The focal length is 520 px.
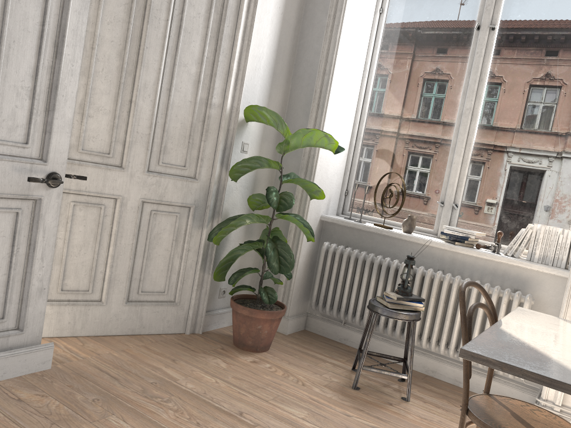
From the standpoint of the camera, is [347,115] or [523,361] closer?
[523,361]

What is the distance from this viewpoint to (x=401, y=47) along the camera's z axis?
13.5 ft

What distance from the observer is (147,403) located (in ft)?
8.37

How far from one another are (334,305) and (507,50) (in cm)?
221

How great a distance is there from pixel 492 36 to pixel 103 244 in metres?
3.03

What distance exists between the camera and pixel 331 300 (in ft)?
13.0

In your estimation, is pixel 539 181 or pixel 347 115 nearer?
pixel 539 181

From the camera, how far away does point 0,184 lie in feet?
7.81

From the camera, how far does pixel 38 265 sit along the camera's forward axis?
261cm

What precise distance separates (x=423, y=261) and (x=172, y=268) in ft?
5.78

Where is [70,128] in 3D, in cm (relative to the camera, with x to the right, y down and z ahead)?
(-108, -43, 261)

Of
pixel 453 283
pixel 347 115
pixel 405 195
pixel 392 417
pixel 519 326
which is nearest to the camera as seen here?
pixel 519 326

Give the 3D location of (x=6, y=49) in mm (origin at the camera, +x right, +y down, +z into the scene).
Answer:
(-1233, -728, 2307)

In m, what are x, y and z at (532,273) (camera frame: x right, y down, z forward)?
(1.59, 0.38, 3.33)

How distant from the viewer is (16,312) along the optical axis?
2.59 meters

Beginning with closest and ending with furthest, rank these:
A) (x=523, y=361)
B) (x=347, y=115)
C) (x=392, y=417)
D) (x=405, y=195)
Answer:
(x=523, y=361)
(x=392, y=417)
(x=405, y=195)
(x=347, y=115)

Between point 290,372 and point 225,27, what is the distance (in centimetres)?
225

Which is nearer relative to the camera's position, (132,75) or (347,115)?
(132,75)

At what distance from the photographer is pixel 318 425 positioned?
8.65 ft

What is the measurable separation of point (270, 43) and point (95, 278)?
6.63ft

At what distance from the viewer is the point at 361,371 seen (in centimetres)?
350

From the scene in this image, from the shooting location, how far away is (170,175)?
3.38 m

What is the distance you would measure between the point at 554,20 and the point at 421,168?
4.34 ft
